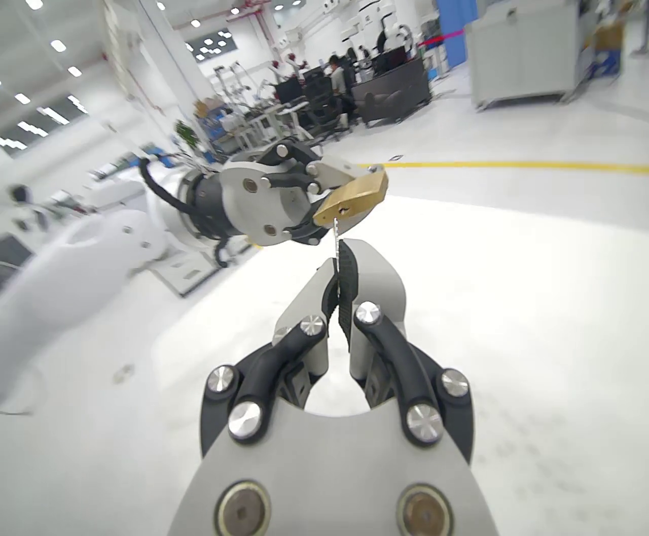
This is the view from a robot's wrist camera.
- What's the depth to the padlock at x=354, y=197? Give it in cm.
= 15.1
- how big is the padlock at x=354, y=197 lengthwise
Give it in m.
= 0.054
